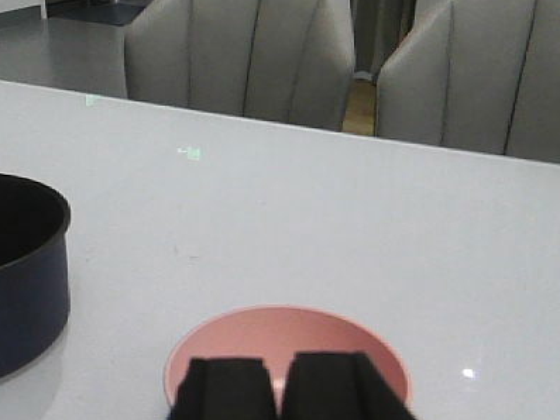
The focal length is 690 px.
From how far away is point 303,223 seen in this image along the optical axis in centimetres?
68.3

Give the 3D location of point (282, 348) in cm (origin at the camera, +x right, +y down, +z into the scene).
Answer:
(0.2, 8.6, 42.8)

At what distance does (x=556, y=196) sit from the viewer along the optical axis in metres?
0.77

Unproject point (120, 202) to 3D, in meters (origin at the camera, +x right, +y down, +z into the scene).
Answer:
(-0.164, -0.008, 0.711)

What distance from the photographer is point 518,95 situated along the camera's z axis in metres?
1.17

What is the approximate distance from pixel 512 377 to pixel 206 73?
979mm

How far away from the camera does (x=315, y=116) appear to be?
1235 mm

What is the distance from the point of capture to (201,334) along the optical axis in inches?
16.05

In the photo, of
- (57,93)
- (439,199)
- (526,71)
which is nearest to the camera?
(439,199)

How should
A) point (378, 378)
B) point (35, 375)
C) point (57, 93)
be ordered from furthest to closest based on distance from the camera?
point (57, 93) > point (35, 375) > point (378, 378)

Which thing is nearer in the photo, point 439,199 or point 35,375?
point 35,375

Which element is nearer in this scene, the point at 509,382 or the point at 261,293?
the point at 509,382

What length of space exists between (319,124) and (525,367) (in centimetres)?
78.9

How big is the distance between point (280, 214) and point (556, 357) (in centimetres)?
29.7

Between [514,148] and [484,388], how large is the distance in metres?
0.79

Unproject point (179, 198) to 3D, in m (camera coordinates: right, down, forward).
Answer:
(-0.106, -0.013, 0.728)

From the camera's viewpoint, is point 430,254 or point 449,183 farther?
point 449,183

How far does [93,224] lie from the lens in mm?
661

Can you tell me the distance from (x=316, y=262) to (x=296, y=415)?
1.700ft

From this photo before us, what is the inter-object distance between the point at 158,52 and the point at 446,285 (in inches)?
34.19

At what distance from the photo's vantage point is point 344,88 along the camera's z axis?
118.9cm

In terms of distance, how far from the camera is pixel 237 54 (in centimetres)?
132.2

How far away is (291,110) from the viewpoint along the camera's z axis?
1292 mm
